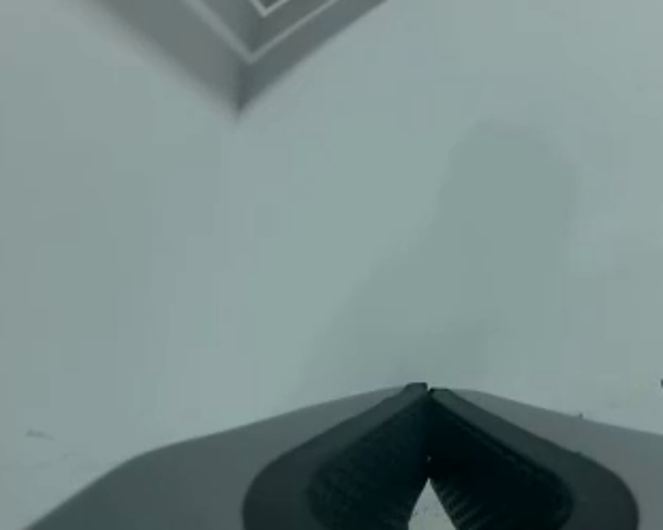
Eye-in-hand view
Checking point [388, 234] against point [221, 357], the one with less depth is point [388, 234].
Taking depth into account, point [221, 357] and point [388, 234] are nineteen inches apart.
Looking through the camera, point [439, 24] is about twenty-four inches away.
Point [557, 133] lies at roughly nineteen inches from the camera.
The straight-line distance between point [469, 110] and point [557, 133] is seven inches.
